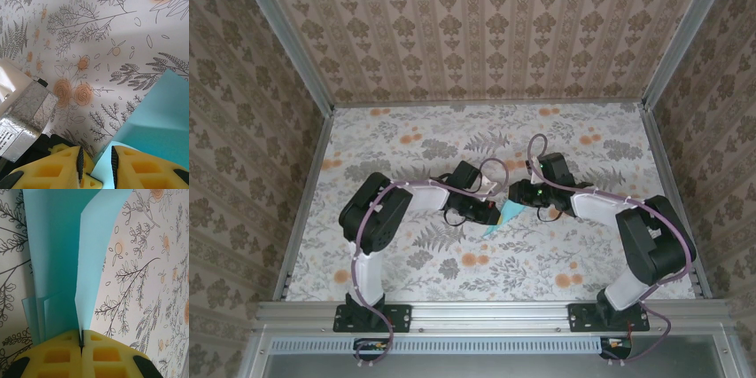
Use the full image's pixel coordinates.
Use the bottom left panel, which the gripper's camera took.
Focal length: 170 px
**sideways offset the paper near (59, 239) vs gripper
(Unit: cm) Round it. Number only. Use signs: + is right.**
-1

